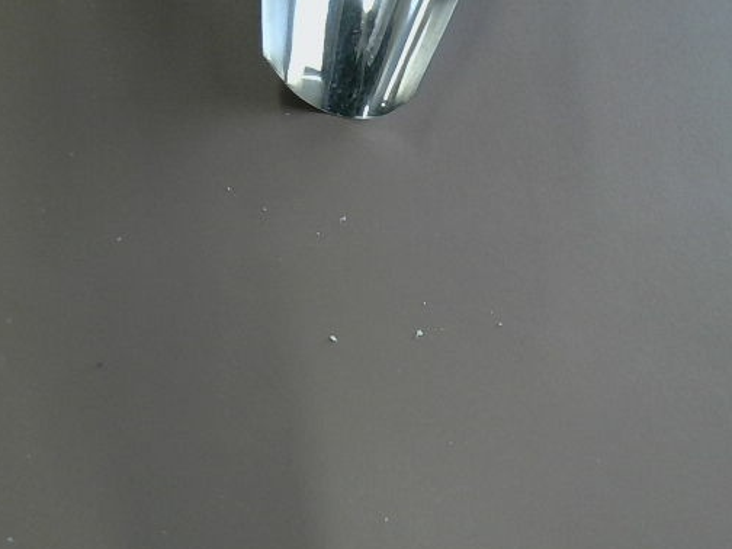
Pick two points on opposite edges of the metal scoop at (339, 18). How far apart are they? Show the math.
Actual size: about 8.2 cm
Endpoints: (260, 18), (450, 18)
Size in the image = 450 - 260 = 190 px
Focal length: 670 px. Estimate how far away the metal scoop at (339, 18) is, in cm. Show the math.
Distance = focal length * actual size / size in the image = 670 * 8.2 / 190 = 28.9 cm
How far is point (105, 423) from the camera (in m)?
0.31
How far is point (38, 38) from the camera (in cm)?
30.5
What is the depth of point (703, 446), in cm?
32.2
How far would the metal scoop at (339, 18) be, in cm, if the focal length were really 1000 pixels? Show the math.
Distance = focal length * actual size / size in the image = 1000 * 8.2 / 190 = 43.2 cm
